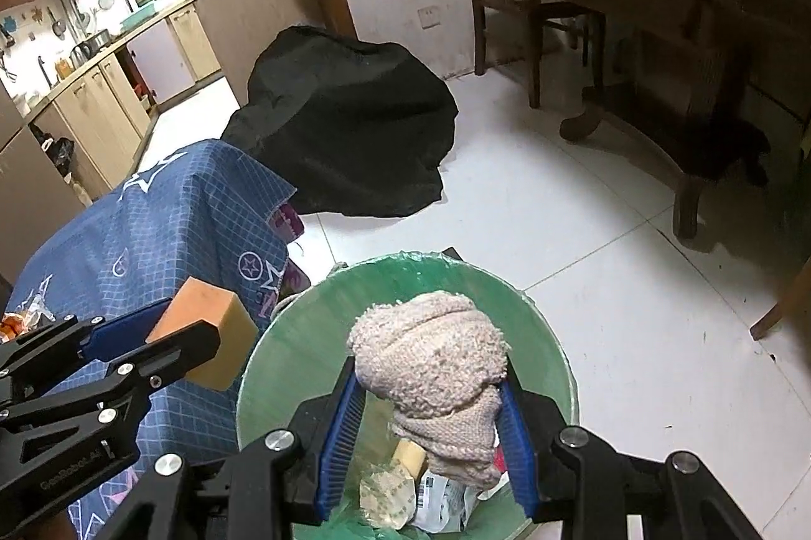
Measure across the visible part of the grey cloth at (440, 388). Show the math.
Actual span ~ 3.9 cm
Endpoints: (362, 384), (498, 392)
Span in the image = sqrt((498 - 362)**2 + (392 - 384)**2) = 136 px
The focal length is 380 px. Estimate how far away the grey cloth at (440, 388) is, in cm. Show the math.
Depth = focal length * actual span / span in the image = 380 * 3.9 / 136 = 10.9 cm
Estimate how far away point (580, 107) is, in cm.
126.7
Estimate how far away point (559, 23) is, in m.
1.339
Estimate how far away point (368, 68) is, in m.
1.119
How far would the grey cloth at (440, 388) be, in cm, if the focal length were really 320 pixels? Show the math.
Depth = focal length * actual span / span in the image = 320 * 3.9 / 136 = 9.2 cm
